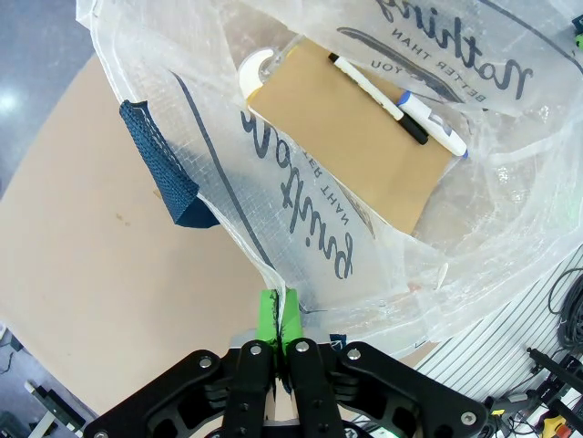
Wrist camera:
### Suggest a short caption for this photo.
Gripper holding open a clear bag of stationery

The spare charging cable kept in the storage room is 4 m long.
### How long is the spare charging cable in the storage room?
The spare charging cable is 4 m long.

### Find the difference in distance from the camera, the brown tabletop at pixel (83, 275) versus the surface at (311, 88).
~20.1 centimetres

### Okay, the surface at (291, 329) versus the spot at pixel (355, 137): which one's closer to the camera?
the surface at (291, 329)

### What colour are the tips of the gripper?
The gripper's tips are bright green.

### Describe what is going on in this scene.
A black gripper is pinching the edge of a translucent bag with dark lettering and dark blue straps. Inside the bag are a flat brown item, two markers and a round white object. The bag rests by a tan surface, with cables and other equipment off to the side.

